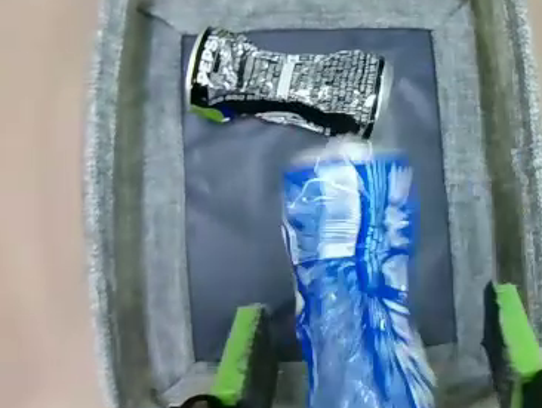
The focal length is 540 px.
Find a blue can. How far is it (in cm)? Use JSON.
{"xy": [351, 202], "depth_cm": 19.6}
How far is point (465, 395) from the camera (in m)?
0.29
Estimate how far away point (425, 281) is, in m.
0.32
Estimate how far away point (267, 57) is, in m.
0.29
